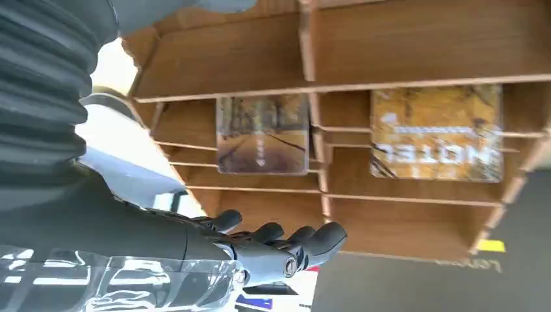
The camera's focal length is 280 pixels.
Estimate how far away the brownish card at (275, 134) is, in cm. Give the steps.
True span ≈ 5.7 cm
Endpoints: (216, 134), (309, 134)
Span in the image = 309 - 216 = 93 px
Distance from the camera = focal length * true span / span in the image = 280 * 5.7 / 93 = 17.2 cm
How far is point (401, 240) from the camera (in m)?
0.225
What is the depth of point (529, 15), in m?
0.121
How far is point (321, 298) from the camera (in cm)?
37.5
